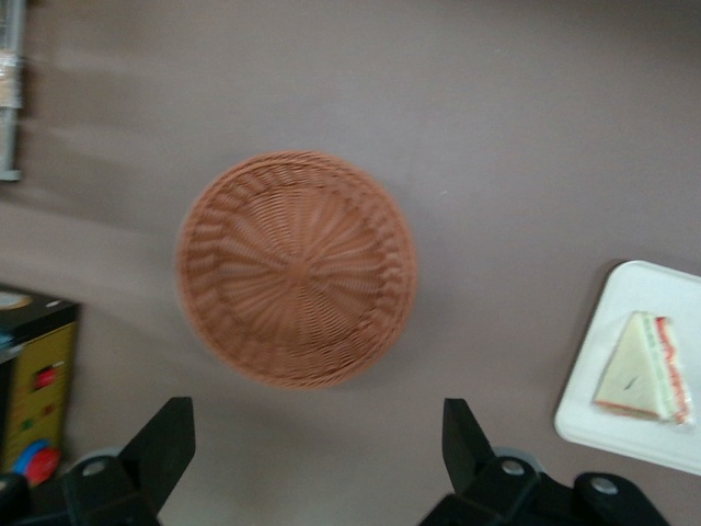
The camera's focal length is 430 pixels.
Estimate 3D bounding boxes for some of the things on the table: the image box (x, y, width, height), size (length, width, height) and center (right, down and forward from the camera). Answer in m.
round wicker basket: [177, 151, 240, 238]; [0.284, 0.282, 0.055]; [-0.066, 0.010, 0.544] m

